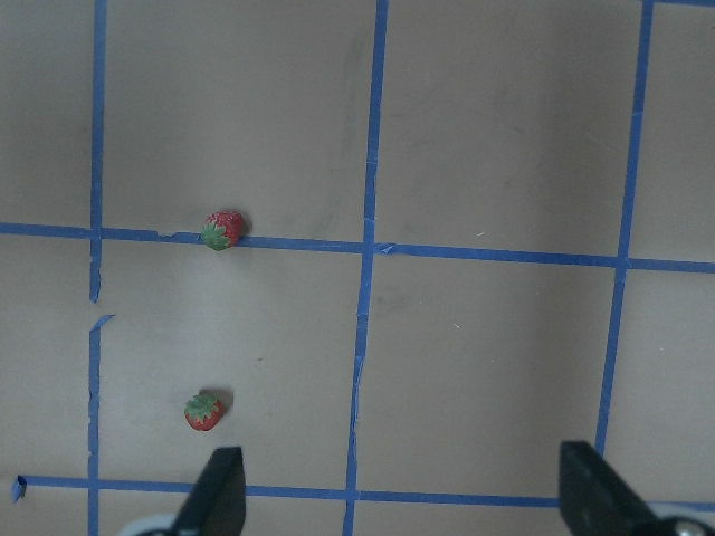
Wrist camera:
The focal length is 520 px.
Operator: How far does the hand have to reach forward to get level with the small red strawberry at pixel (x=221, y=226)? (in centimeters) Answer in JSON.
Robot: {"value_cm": 28.3}
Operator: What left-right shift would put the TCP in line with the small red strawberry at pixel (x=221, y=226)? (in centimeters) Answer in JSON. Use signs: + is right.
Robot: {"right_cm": -13.1}
